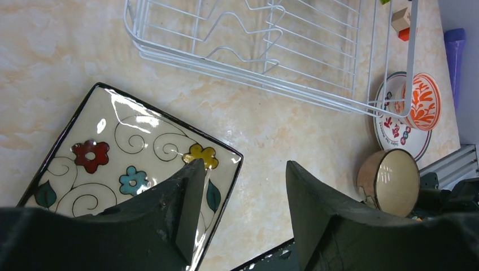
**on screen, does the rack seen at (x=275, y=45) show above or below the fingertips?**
above

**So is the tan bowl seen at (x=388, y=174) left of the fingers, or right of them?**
right

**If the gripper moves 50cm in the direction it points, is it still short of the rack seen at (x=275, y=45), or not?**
nope

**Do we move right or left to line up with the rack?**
right

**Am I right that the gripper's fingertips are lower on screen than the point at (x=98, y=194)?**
nope

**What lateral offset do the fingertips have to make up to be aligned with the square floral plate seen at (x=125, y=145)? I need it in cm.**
left by 14.4

